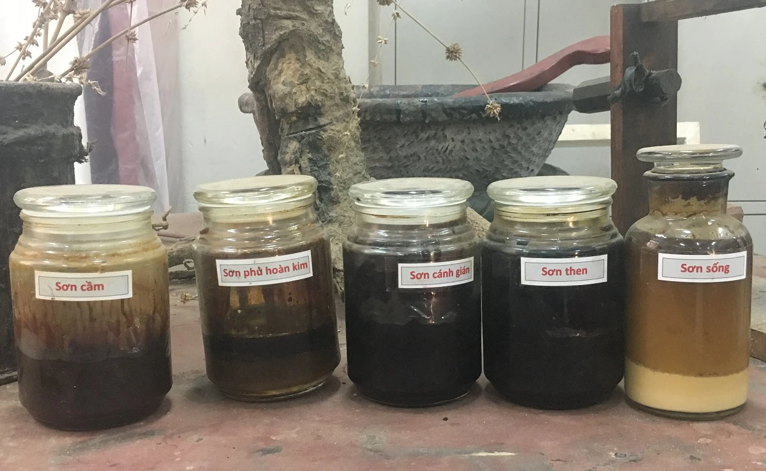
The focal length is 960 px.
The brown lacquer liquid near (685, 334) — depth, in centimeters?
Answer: Looking through the camera, the brown lacquer liquid near (685, 334) is about 63.3 cm away.
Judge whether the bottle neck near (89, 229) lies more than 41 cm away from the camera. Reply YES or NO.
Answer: YES.
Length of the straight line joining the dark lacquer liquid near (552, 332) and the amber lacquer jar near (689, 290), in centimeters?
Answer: The real-world distance between the dark lacquer liquid near (552, 332) and the amber lacquer jar near (689, 290) is approximately 9.3 cm.
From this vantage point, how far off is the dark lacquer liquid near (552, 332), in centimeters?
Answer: The dark lacquer liquid near (552, 332) has a depth from the camera of 64.9 cm.
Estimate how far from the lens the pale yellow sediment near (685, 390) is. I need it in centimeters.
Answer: The pale yellow sediment near (685, 390) appears at a camera distance of 64.1 cm.
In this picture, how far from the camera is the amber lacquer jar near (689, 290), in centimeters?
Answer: In this image, the depth of the amber lacquer jar near (689, 290) is roughly 62.8 cm.
